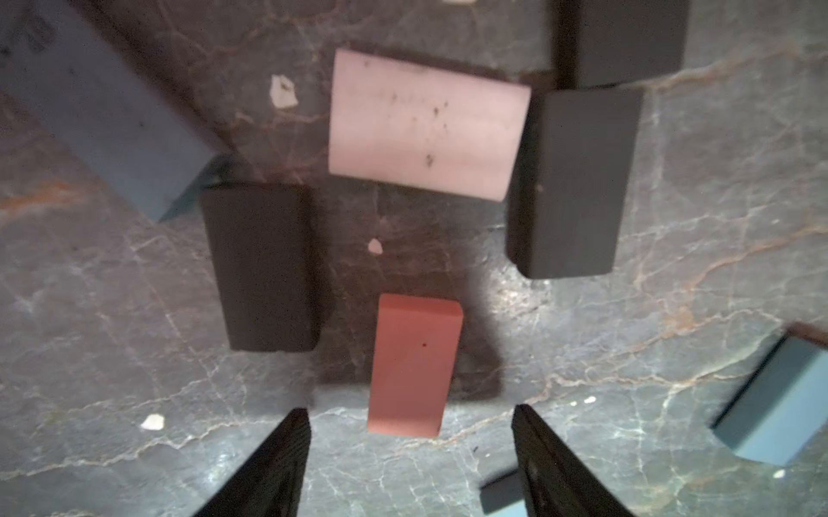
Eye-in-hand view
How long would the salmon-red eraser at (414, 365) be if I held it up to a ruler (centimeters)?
I'd say 4.6 cm.
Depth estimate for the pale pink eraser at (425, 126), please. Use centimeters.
Roughly 6.7 cm.
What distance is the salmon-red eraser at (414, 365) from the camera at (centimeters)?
8.8 cm, roughly.
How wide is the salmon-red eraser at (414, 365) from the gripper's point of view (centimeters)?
I'd put it at 2.5 cm.
